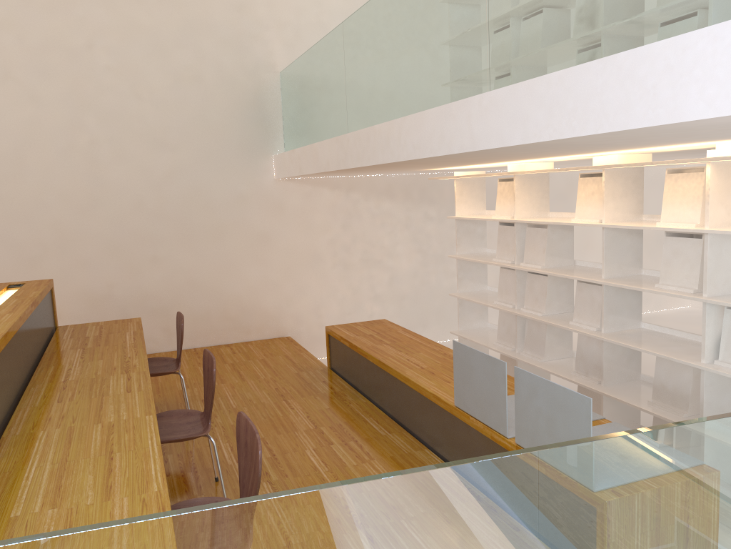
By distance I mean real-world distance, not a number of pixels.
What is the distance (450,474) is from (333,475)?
1.82 metres

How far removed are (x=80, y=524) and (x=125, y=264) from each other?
4.38m

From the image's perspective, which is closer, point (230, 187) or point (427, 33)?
point (427, 33)

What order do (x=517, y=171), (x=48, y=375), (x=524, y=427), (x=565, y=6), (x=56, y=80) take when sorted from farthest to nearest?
(x=56, y=80)
(x=517, y=171)
(x=48, y=375)
(x=524, y=427)
(x=565, y=6)

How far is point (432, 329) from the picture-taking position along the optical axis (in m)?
6.87

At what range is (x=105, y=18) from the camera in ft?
17.7

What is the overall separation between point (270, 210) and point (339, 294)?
1.10m

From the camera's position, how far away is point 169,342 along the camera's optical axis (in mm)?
5895

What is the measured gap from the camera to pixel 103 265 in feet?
18.4

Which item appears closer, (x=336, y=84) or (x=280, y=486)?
(x=280, y=486)

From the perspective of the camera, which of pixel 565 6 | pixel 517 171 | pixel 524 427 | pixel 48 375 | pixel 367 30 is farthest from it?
pixel 517 171

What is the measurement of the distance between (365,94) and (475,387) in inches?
80.3

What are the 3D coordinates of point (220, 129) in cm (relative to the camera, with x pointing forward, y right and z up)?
(585, -134, 134)

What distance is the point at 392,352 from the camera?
13.7ft

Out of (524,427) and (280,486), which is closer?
(524,427)

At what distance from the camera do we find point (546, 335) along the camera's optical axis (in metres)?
4.40

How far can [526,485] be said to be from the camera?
1.54 meters

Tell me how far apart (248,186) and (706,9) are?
476 centimetres

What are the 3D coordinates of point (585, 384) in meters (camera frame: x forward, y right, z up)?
(3.87, 1.34, -0.68)

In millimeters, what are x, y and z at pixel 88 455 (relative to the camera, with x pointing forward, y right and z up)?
(2036, -890, -582)

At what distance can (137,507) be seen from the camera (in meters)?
1.68

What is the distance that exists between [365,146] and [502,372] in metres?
1.71

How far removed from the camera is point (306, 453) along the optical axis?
136 inches
